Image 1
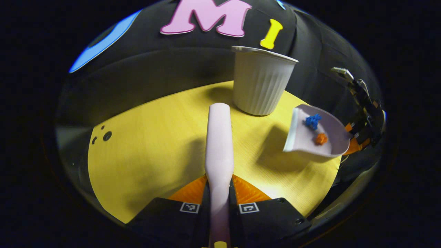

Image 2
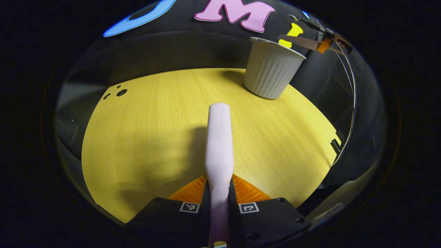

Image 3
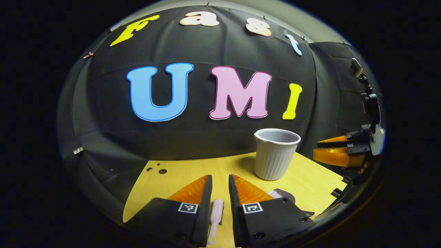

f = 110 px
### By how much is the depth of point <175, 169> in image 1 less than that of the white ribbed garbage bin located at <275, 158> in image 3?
202 mm.

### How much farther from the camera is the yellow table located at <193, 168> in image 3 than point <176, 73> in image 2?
157 mm.

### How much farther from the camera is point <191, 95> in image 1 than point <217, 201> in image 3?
111 mm.

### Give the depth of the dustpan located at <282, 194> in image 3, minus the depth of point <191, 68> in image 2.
-103 mm.

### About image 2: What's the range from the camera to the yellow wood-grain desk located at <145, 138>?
203 mm.

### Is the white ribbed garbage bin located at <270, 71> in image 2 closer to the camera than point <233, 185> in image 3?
No.

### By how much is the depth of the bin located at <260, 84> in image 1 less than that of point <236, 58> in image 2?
197 mm.

